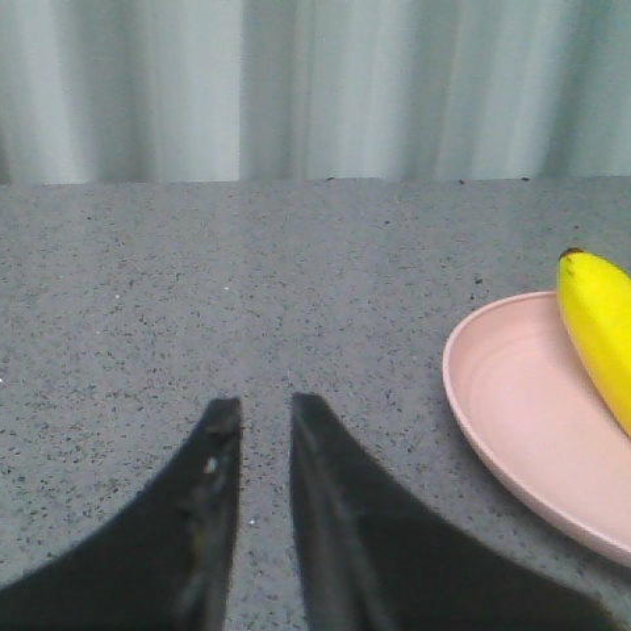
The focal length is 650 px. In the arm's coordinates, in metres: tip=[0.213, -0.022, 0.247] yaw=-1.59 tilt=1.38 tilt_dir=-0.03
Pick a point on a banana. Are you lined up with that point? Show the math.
Banana: pixel (629, 352)
Spot straight below the gripper: below the image
Error right in the image ≈ 0.181 m
Error up in the image ≈ 0.164 m
Image right, in the arm's axes = (cos(yaw), sin(yaw)) = (cos(-1.59), sin(-1.59)) = (-0.019, -1.000)
Image up, in the arm's axes = (-sin(yaw), cos(yaw)) = (1.000, -0.019)
Move = error right × image right + error up × image up = 0.181 × (-0.019, -1.000) + 0.164 × (1.000, -0.019) = (0.161, -0.184) m
Goal = tip + move = (0.213, -0.022) + (0.161, -0.184) = (0.374, -0.206) m
Distance to move = √(0.161² + (-0.184)²) = 0.244 m
Lined up (within 0.02 m)? 0.244 ≥ 0.02, so no
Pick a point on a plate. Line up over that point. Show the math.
Plate: pixel (518, 409)
Spot straight below the gripper: below the image
Error right in the image ≈ 0.141 m
Error up in the image ≈ 0.167 m
Image right, in the arm's axes = (cos(yaw), sin(yaw)) = (cos(-1.59), sin(-1.59)) = (-0.019, -1.000)
Image up, in the arm's axes = (-sin(yaw), cos(yaw)) = (1.000, -0.019)
Move = error right × image right + error up × image up = 0.141 × (-0.019, -1.000) + 0.167 × (1.000, -0.019) = (0.164, -0.144) m
Goal = tip + move = (0.213, -0.022) + (0.164, -0.144) = (0.377, -0.166) m
Distance to move = √(0.164² + (-0.144)²) = 0.218 m
Lined up before the move (within 0.02 m)? 0.218 ≥ 0.02, so no
